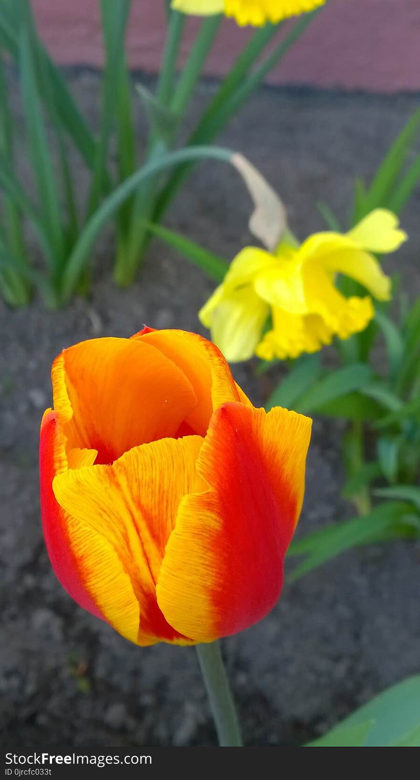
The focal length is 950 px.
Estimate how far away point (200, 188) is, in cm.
63.7
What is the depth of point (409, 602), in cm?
43.6
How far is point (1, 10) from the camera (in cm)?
41.3
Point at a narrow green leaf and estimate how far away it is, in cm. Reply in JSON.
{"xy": [40, 148], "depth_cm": 45.3}
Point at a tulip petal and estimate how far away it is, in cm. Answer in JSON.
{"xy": [236, 522], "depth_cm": 19.3}
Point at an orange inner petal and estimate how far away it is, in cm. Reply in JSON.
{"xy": [119, 396], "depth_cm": 21.0}
